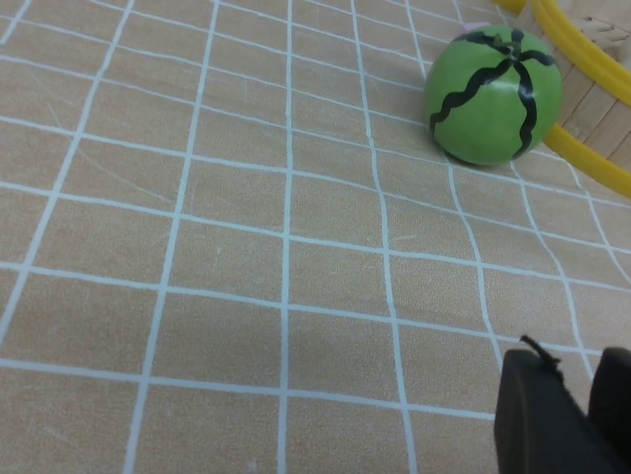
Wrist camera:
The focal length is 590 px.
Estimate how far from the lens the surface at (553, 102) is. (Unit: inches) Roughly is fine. 12 inches.
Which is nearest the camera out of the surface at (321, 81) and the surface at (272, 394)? The surface at (272, 394).
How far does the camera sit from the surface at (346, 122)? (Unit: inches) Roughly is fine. 14 inches.
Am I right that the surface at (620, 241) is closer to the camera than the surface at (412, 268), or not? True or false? False.
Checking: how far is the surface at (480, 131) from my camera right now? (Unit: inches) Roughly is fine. 13 inches.
